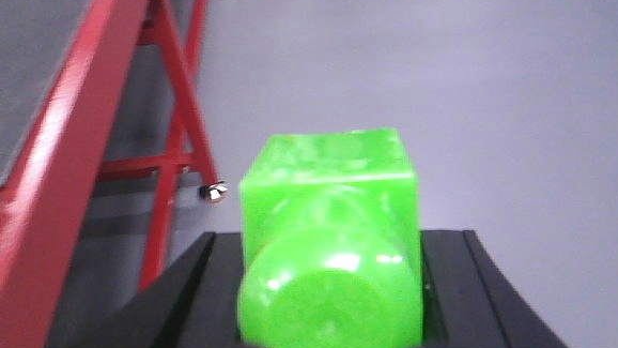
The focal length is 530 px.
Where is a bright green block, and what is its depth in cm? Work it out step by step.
Position in the image: (328, 203)
Opposite edges: (244, 262), (421, 262)
Size in the image = 421 − 244 = 177 px
True size ≈ 3.3 cm
Distance from the camera = focal length × true size / size in the image = 530 × 3.3 / 177 = 9.9 cm
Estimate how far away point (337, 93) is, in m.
1.818
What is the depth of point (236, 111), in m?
1.780
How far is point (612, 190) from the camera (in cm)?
146.1
